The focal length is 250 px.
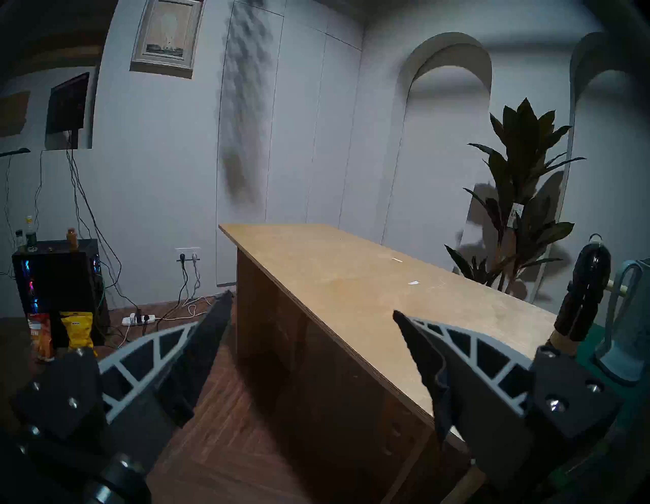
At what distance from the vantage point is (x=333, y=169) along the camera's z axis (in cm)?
233.5

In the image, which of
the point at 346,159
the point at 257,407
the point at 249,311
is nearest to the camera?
the point at 257,407

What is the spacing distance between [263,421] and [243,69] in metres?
2.150

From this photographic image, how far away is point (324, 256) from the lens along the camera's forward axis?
0.868 metres

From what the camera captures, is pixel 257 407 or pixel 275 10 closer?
pixel 257 407

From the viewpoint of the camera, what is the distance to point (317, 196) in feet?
7.637

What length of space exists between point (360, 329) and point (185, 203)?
1.688 m

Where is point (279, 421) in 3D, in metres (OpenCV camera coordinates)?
(-0.175, 0.751, 1.008)

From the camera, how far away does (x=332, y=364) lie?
1.374 meters

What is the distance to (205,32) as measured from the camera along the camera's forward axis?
1.375 m

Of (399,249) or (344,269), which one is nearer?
(344,269)

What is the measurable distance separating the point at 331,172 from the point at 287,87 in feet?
2.701

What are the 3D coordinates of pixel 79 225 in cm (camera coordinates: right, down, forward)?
(-154.6, -16.1, 133.1)

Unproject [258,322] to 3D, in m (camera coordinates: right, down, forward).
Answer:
(-0.348, 0.406, 1.374)

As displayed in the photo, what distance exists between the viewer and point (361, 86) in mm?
2167

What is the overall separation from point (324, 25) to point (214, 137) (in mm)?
1356

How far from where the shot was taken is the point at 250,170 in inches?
74.25

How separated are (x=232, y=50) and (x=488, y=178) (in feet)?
6.260

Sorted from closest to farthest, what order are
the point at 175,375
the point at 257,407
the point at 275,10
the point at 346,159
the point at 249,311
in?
the point at 175,375
the point at 257,407
the point at 249,311
the point at 275,10
the point at 346,159

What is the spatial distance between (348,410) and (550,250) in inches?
57.94

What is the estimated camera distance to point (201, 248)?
186.2 centimetres

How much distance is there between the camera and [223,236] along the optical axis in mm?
1933

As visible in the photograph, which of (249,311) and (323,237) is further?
(249,311)
